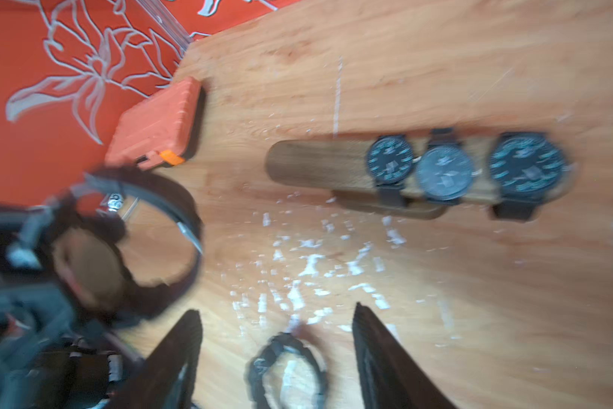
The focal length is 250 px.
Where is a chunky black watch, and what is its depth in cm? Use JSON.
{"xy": [525, 159], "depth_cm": 17.3}
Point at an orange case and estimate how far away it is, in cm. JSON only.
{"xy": [155, 137], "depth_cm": 53.9}
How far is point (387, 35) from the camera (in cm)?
40.5
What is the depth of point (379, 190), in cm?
23.0
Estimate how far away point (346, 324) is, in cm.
27.0
